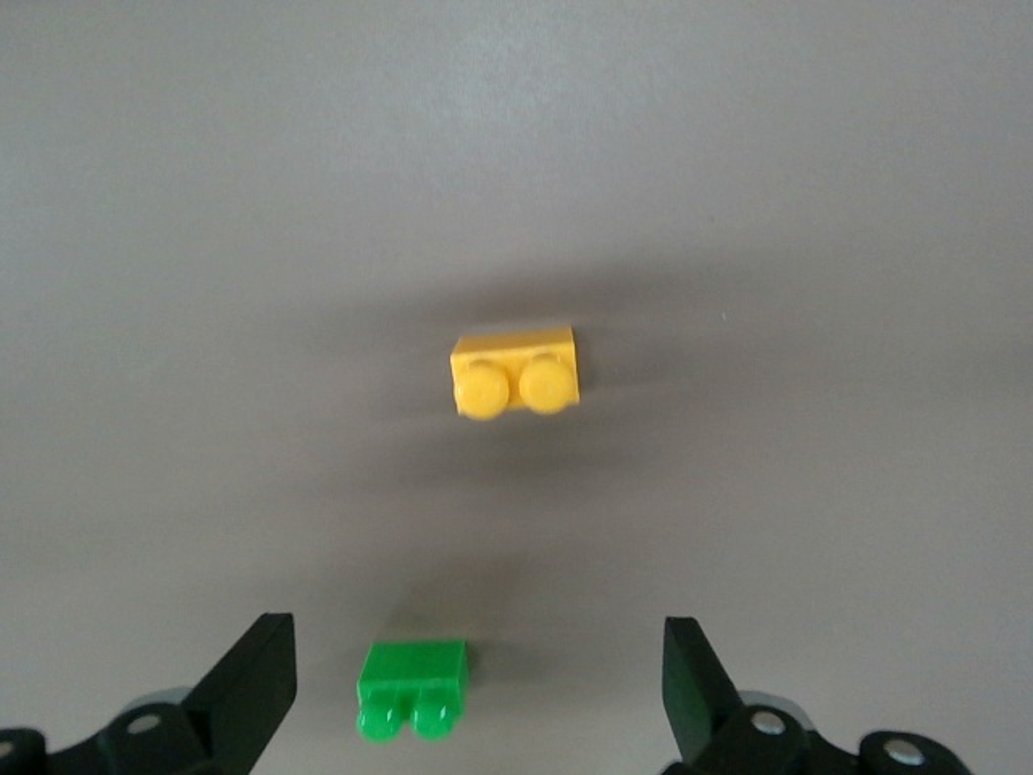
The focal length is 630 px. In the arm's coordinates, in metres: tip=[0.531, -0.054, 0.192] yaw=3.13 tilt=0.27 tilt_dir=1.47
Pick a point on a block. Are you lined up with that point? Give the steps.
Block: at (525, 370)
Where the gripper would land: (507, 410)
Offset right in the picture ≈ 0.009 m
Offset up in the picture ≈ 0.021 m
Picture right, in the arm's axes = (cos(yaw), sin(yaw)) = (cos(3.13), sin(3.13)) = (-1.000, 0.012)
Picture up, in the arm's axes = (-sin(yaw), cos(yaw)) = (-0.012, -1.000)
Move = offset right × picture right + offset up × picture up = 0.009 × (-1.000, 0.012) + 0.021 × (-0.012, -1.000) = (-0.009, -0.021) m
Goal = tip + move = (0.531, -0.054) + (-0.009, -0.021) = (0.522, -0.075) m
Length of the move = √((-0.009)² + (-0.021)²) = 0.023 m
Lined up (within 0.02 m)? 0.023 ≥ 0.02, so no
